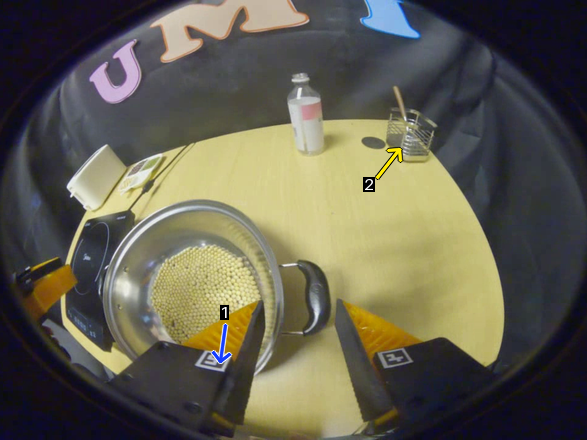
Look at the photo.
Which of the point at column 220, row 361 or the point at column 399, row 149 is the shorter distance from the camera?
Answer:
the point at column 220, row 361
